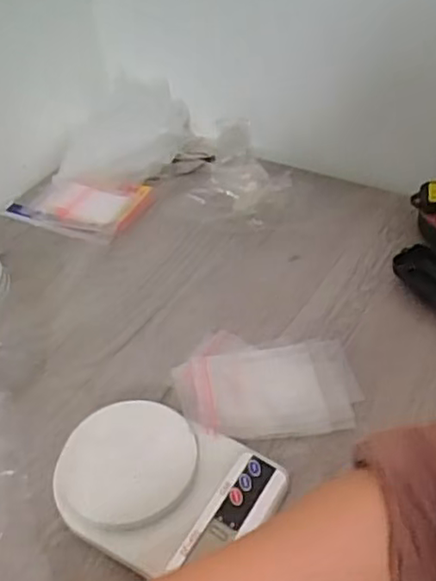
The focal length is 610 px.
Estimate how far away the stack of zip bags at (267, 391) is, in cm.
57.9
